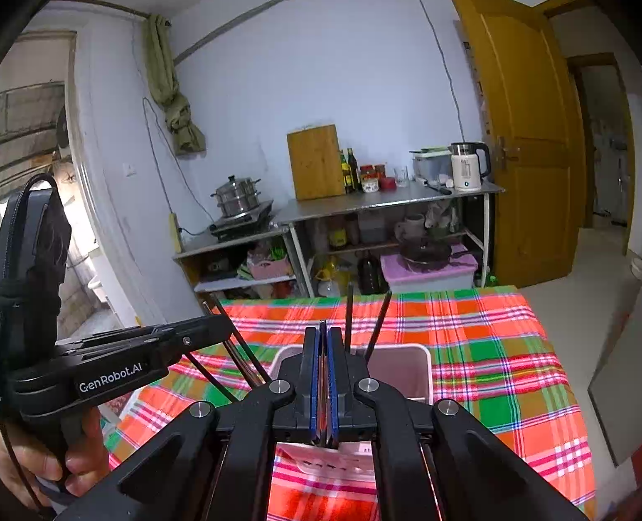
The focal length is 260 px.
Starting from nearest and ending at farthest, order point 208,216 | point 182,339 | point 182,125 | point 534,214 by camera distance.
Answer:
point 182,339 → point 534,214 → point 182,125 → point 208,216

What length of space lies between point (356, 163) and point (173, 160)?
3.830ft

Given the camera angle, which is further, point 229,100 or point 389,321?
point 229,100

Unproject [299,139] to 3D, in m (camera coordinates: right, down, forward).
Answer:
(-0.130, -0.755, 1.468)

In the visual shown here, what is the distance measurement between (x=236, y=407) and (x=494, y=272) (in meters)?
1.65

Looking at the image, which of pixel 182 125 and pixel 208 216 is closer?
pixel 182 125

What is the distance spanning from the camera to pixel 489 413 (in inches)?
8.97

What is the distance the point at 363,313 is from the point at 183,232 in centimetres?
137.4

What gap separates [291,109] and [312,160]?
14.69 inches

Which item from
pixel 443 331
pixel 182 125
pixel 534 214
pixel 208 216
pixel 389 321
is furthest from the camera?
pixel 208 216

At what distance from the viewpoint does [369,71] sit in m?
1.25

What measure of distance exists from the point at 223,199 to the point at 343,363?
1442 millimetres

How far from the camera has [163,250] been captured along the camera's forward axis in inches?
50.36

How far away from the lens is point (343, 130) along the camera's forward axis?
1.44m

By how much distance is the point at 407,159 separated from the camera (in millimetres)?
1458

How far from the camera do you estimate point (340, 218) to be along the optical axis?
5.108 ft

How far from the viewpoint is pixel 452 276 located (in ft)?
4.06

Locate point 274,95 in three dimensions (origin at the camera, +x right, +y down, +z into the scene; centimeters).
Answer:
(-29.7, -106.2, 137.6)

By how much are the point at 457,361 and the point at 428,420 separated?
32.3 cm

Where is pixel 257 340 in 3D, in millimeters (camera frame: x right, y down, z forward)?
(-129, 160, 489)

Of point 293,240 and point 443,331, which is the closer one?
point 443,331

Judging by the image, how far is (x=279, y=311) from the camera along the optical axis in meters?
0.58

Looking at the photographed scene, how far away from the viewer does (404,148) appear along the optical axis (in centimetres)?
143.4
